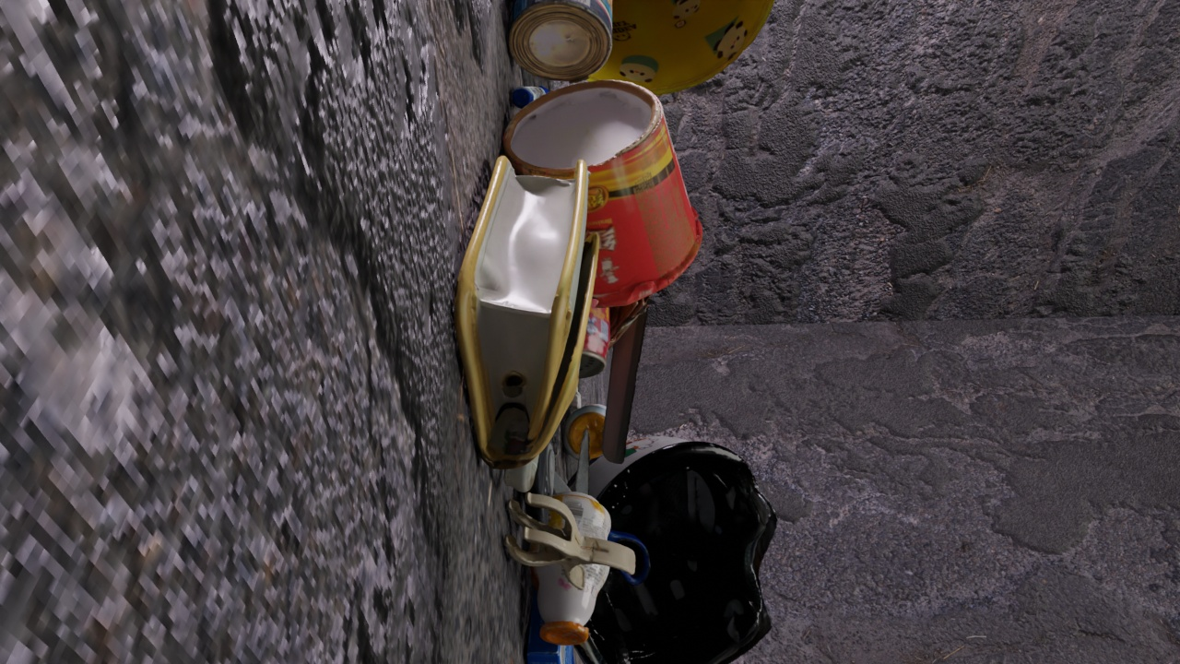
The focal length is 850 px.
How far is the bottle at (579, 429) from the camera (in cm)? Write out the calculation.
Edge pixels: (591, 404), (591, 460)
True size ~ 6.9 cm
Size in the image = 460 - 404 = 56 px
Distance from the camera = focal length * true size / size in the image = 850 * 6.9 / 56 = 104.7 cm
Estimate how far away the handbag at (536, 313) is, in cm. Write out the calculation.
Edge pixels: (542, 177), (498, 470)
True size ~ 17.4 cm
Size in the image = sqrt((542 - 498)**2 + (470 - 177)**2) = 296 px
Distance from the camera = focal length * true size / size in the image = 850 * 17.4 / 296 = 50.0 cm
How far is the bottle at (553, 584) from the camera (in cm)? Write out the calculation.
Edge pixels: (592, 497), (549, 643)
True size ~ 11.5 cm
Size in the image = sqrt((592 - 549)**2 + (643 - 497)**2) = 152 px
Distance from the camera = focal length * true size / size in the image = 850 * 11.5 / 152 = 64.3 cm
